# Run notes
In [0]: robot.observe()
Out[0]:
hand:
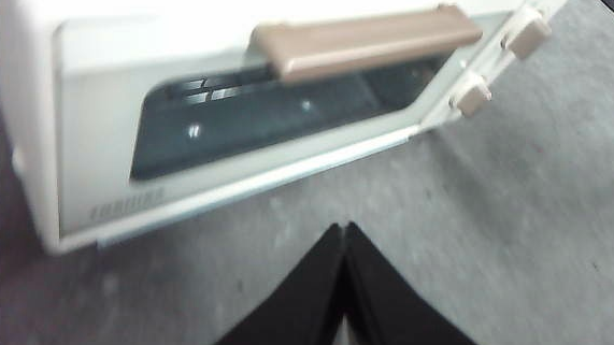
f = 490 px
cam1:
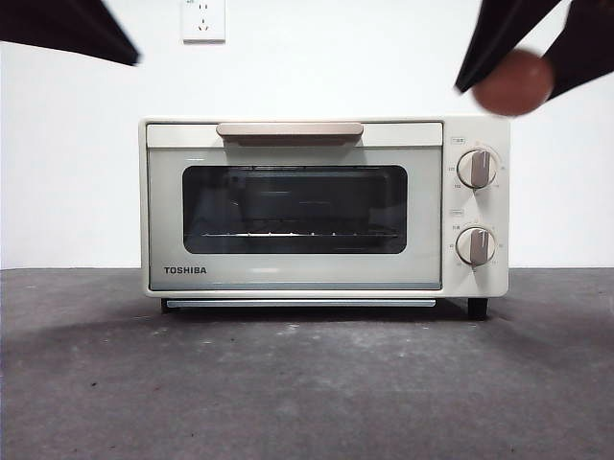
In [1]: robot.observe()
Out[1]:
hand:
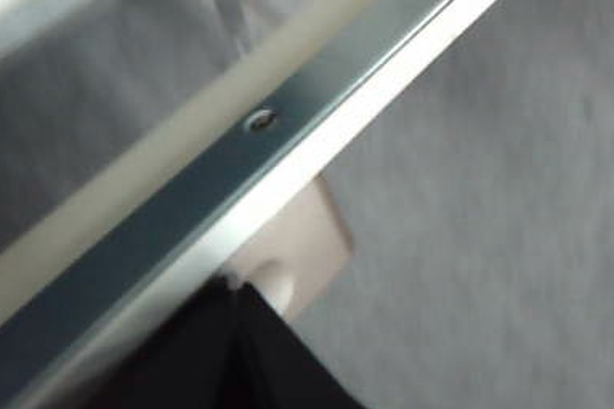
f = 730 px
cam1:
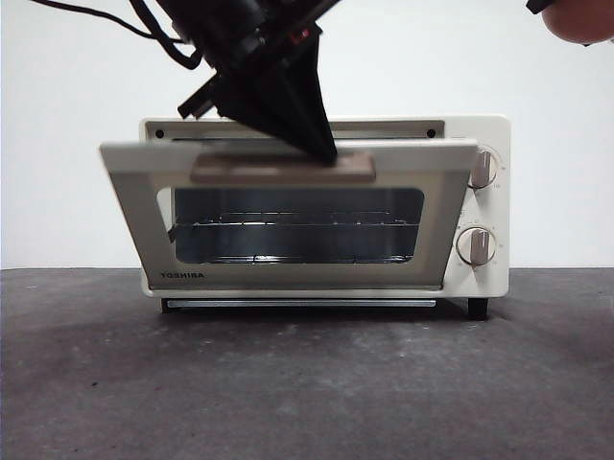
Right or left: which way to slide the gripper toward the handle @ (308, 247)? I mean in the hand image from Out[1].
Confirmed: right.

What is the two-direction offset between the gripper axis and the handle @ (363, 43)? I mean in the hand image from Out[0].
0.8 cm to the right and 2.4 cm up should do it.

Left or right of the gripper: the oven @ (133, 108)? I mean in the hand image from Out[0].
Left.

